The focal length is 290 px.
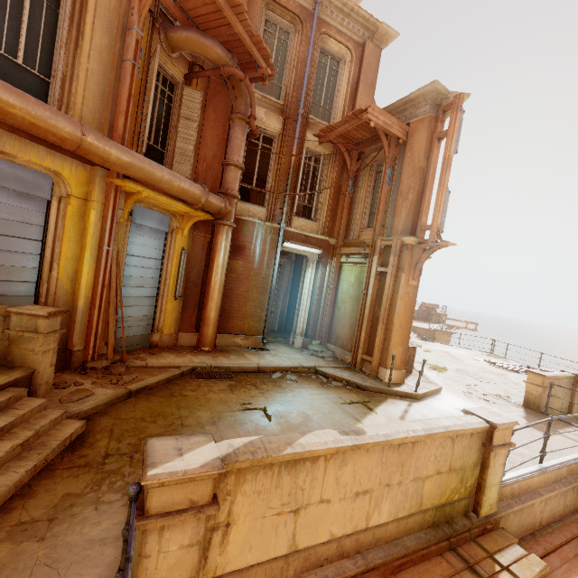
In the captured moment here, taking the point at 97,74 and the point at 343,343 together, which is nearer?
the point at 97,74

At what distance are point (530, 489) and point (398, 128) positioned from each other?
32.1ft

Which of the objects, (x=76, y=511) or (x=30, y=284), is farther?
(x=30, y=284)

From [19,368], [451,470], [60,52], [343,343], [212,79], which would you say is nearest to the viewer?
[451,470]

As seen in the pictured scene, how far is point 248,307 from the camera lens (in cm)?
1027

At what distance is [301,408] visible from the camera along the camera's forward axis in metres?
6.53

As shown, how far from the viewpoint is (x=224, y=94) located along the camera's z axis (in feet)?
29.8

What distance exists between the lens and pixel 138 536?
8.05 feet

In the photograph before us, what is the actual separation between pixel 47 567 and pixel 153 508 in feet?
4.29

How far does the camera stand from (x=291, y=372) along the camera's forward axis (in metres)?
8.96

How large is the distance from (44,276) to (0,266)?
2.20 ft

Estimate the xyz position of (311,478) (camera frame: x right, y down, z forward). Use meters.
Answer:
(0.23, 2.00, 3.06)

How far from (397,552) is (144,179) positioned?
7.70 m

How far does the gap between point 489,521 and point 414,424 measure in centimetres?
241

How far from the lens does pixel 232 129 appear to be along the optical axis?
8.84 m

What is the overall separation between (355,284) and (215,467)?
9.03m

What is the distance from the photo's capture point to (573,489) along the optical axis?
594cm

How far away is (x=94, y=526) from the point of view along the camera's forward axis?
2980 millimetres

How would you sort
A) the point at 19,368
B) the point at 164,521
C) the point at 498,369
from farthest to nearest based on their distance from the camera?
the point at 498,369 → the point at 19,368 → the point at 164,521

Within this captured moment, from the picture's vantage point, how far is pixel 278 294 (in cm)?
1370

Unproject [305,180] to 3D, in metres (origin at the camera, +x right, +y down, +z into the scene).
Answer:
(0.91, -5.95, 15.81)

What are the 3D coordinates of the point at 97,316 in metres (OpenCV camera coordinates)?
(-4.22, 0.61, 6.36)

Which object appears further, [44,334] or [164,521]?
[44,334]
